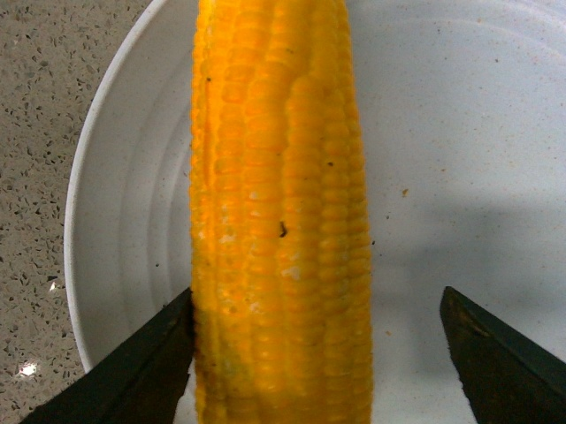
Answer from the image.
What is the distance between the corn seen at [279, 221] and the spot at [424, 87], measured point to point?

Roughly 7.8 cm

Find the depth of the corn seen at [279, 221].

Roughly 7.5 cm

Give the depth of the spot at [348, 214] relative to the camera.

Roughly 8.1 cm

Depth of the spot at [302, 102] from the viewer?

Roughly 7.6 cm

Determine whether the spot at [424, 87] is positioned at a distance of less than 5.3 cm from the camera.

No

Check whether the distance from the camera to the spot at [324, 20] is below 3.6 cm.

No

